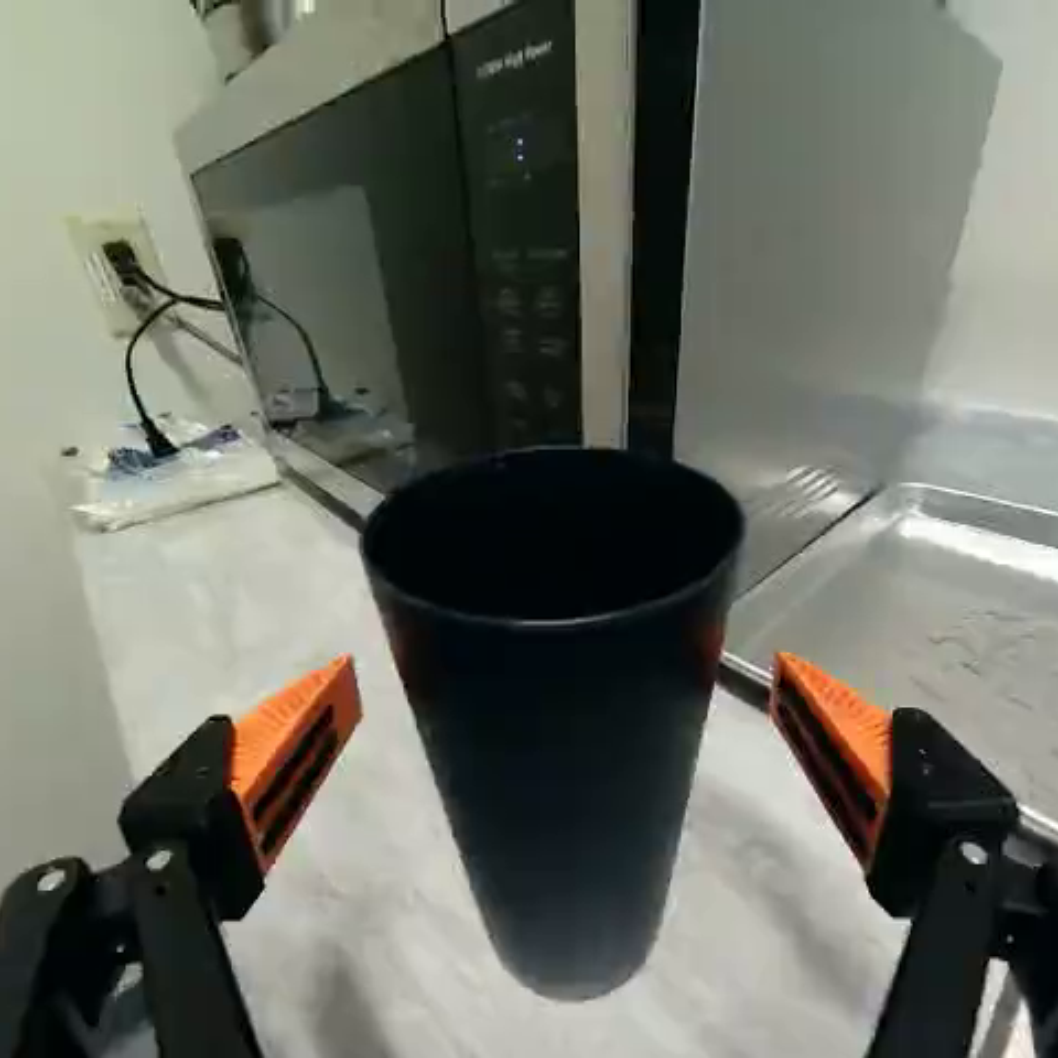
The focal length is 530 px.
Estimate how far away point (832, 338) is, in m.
0.28
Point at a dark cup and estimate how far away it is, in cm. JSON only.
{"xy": [552, 583], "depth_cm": 17.5}
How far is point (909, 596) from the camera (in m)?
0.36
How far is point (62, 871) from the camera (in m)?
0.10
